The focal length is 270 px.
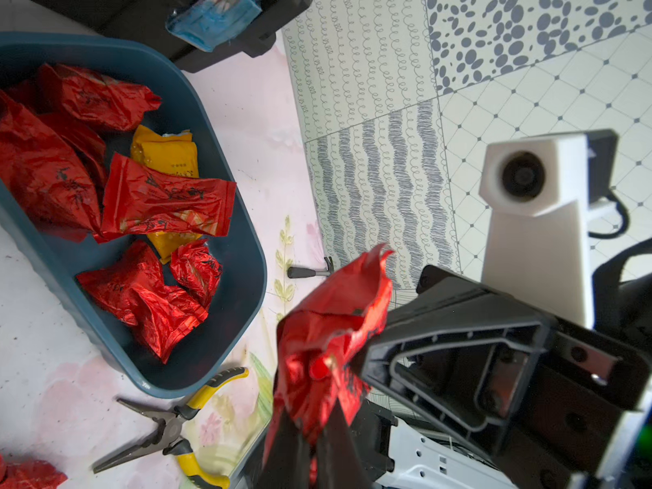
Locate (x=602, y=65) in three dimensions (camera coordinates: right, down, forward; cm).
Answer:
(41.5, -25.3, 43.1)

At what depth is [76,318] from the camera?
0.20 metres

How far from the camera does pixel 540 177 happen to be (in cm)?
12.8

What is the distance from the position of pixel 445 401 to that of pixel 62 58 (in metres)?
0.29

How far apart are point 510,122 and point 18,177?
62.7 cm

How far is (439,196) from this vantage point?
0.56 meters

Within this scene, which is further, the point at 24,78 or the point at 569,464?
the point at 24,78

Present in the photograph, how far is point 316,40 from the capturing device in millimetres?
594

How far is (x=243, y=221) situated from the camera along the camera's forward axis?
0.29 meters

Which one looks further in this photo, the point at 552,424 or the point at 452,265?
the point at 452,265

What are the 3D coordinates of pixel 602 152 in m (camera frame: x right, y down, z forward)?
(0.121, -0.038, 0.126)

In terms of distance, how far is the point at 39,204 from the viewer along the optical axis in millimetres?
155

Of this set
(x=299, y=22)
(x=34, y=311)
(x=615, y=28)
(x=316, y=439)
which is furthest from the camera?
(x=299, y=22)

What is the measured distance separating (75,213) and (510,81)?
61.5 cm

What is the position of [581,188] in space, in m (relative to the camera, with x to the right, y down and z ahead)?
(0.109, -0.023, 0.124)

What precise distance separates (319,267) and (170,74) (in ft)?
1.36

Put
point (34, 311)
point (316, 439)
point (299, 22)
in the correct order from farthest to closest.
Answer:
point (299, 22)
point (34, 311)
point (316, 439)

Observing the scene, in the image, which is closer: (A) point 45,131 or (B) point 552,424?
(B) point 552,424

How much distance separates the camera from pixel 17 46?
0.14 meters

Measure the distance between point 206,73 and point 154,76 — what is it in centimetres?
14.2

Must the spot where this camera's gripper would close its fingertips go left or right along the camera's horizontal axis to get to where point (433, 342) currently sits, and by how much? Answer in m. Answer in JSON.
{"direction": "right", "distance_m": 0.050}

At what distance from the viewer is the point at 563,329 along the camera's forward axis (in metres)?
0.13

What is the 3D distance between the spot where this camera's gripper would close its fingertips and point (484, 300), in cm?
9.2

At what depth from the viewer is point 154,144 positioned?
22.4 cm

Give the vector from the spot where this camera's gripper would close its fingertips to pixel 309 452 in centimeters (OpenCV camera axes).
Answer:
(0.1, -0.3, -3.1)

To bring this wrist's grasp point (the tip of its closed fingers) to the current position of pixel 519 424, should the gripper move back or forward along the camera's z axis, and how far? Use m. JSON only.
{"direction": "forward", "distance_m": 0.034}
